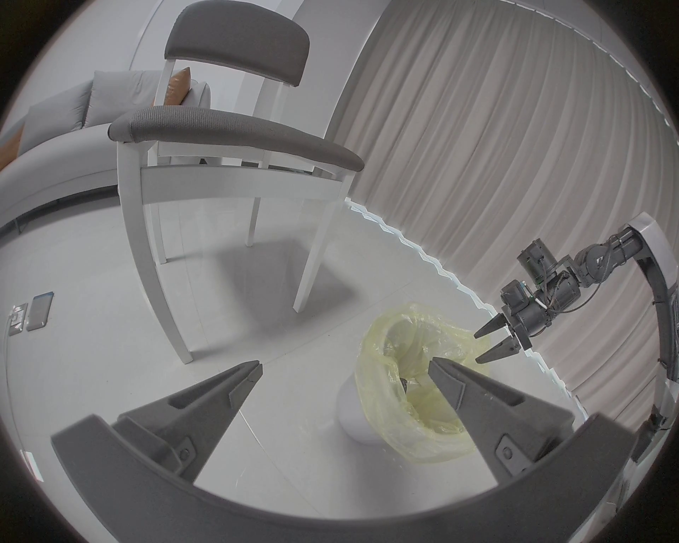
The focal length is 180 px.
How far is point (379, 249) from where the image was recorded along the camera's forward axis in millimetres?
1161

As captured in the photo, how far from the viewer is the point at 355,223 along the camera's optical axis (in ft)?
4.546

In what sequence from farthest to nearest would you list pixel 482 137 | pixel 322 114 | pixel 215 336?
pixel 322 114
pixel 482 137
pixel 215 336

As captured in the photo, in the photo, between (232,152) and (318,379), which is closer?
(232,152)

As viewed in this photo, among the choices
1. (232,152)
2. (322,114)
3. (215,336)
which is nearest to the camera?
(232,152)

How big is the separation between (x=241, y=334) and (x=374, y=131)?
74.28 inches

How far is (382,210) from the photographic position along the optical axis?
161.4 cm

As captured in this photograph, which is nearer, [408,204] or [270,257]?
[270,257]

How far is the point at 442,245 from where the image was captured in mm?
1314

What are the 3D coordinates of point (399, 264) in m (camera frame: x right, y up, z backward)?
(0.361, 0.045, -1.091)

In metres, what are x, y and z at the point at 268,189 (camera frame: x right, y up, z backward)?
(-0.102, 0.117, -0.235)

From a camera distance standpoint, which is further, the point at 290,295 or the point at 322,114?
the point at 322,114

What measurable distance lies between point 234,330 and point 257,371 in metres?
0.415

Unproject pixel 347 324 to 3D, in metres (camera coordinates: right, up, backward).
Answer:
(0.021, -0.170, -0.581)

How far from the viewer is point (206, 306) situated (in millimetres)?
430

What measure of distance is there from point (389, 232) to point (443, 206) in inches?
19.50

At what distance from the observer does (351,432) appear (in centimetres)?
31.2

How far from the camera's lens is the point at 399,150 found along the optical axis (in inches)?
52.81

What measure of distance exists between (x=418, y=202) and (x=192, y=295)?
5.064 feet

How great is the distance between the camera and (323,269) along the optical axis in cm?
76.6

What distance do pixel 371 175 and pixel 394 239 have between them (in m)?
0.676

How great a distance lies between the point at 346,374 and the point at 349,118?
2.196 meters

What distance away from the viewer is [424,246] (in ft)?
4.598
